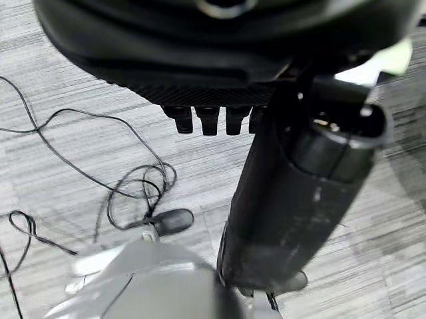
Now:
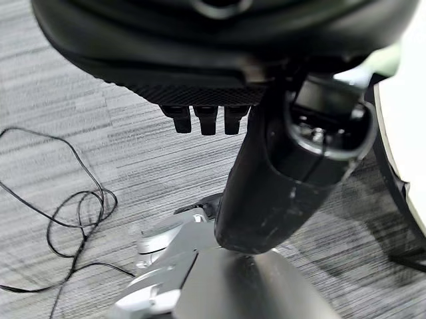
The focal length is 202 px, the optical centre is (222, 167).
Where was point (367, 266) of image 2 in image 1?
[420, 245]
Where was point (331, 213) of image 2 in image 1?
[387, 191]
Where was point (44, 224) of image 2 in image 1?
[106, 196]
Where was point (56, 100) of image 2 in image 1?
hidden
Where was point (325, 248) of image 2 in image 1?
[381, 226]
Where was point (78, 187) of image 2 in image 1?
[139, 161]
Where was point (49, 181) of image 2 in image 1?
[110, 154]
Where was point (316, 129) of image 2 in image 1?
moved
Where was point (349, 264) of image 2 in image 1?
[403, 242]
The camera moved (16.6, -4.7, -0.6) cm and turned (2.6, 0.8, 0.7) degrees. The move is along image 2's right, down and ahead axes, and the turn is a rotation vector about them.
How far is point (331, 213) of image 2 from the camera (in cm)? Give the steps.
Same point in image 1: (387, 191)
Lens distortion: small
Corrected for the turn = (387, 191) rotated by (-2.6, -0.8, -0.7) degrees = (384, 198)
Disparity in x = 384 - 331 = 53 px
Pixels from centre = 384 - 222 = 162 px
Depth = (focal length · move right - pixels from centre · move ahead) / disparity = (202 · 16.6 - 162 · (-0.6)) / 53 = (3353.2 - (-97.2)) / 53 = 3450.4 / 53 = 65.1 cm
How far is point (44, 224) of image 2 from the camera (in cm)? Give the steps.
Same point in image 1: (106, 196)
Lens distortion: small
Corrected for the turn = (106, 196) rotated by (-2.6, -0.8, -0.7) degrees = (102, 207)
Disparity in x = 102 - 44 = 58 px
Pixels from centre = 102 - 222 = -120 px
Depth = (focal length · move right - pixels from centre · move ahead) / disparity = (202 · 16.6 - (-120) · (-0.6)) / 58 = (3353.2 - 72) / 58 = 3281.2 / 58 = 56.6 cm
